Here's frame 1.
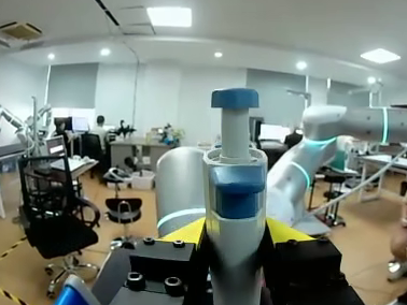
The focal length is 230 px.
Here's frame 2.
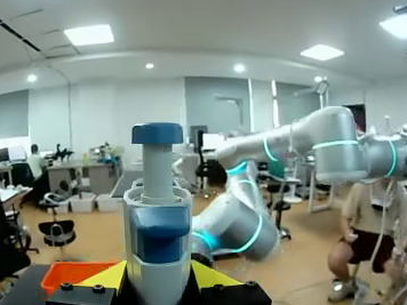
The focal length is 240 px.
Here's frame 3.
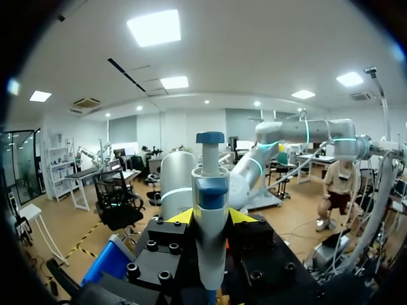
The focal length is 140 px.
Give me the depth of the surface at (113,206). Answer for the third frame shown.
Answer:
approximately 133 cm
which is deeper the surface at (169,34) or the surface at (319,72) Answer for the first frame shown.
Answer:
the surface at (319,72)
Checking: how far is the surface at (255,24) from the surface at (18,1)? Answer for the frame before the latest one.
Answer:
approximately 276 cm
